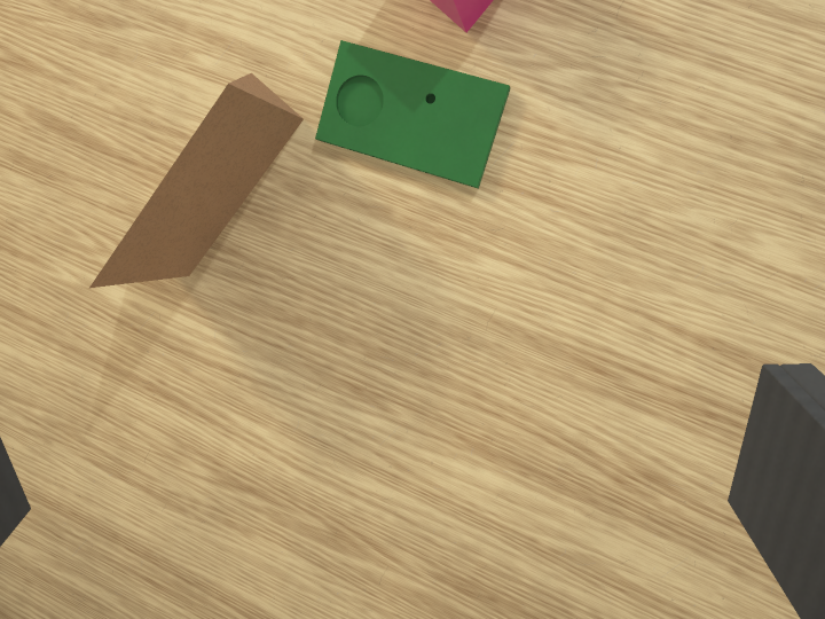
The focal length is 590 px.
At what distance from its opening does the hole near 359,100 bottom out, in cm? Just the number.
0.4
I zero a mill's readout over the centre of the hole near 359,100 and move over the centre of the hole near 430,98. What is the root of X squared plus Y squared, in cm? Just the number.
4.6
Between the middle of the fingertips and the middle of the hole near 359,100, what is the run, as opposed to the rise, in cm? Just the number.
14.5
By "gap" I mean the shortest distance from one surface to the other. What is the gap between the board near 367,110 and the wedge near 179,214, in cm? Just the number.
1.4
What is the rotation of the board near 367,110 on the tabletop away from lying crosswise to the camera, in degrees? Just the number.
17
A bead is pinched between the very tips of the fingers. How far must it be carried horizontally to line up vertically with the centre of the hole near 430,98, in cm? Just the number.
12.0
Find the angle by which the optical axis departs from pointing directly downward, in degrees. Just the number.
15
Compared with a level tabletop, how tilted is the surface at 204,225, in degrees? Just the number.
90
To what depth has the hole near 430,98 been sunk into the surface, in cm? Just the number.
0.7
